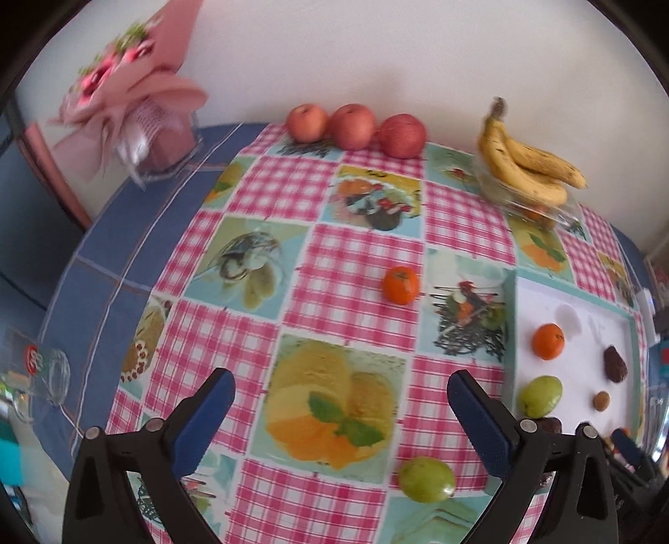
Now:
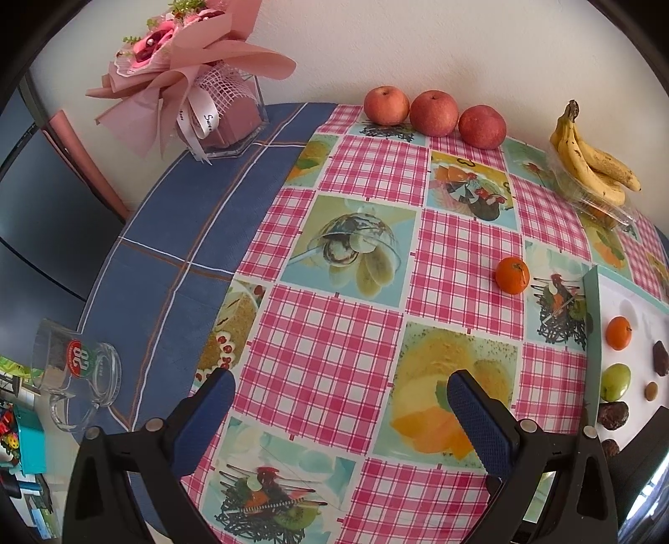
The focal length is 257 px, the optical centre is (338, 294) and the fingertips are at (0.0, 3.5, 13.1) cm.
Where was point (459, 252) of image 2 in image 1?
[347, 264]
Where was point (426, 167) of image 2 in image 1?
[330, 182]
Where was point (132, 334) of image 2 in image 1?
[77, 341]
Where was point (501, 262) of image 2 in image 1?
[388, 272]
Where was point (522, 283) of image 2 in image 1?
[406, 292]
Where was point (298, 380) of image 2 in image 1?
[190, 383]
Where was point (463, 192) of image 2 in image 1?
[362, 204]
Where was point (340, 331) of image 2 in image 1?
[225, 341]
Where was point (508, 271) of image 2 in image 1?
[391, 281]
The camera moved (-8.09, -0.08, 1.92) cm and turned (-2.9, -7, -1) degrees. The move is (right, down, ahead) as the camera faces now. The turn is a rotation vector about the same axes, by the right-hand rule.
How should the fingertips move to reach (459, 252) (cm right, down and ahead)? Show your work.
Match in image 1: (347, 264)
Lens distortion: too large to triangulate
Depth by eye ≈ 23.6 cm
Right of the camera ≈ 12.2 cm
Down from the camera ≈ -4.3 cm
From the fingertips = (right, down, depth) − fingertips = (12.2, -4.3, 23.6) − (0.0, 3.5, 13.1) = (12.2, -7.8, 10.5) cm
Between the fingers? no
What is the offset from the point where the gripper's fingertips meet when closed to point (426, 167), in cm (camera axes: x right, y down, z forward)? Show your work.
Match in image 1: (330, 182)
Lens distortion: too large to triangulate
Depth by eye ≈ 28.1 cm
Right of the camera ≈ 11.0 cm
Down from the camera ≈ -16.0 cm
From the fingertips = (right, down, depth) − fingertips = (11.0, -16.0, 28.1) − (0.0, 3.5, 13.1) = (11.0, -19.5, 15.0) cm
Between the fingers? no
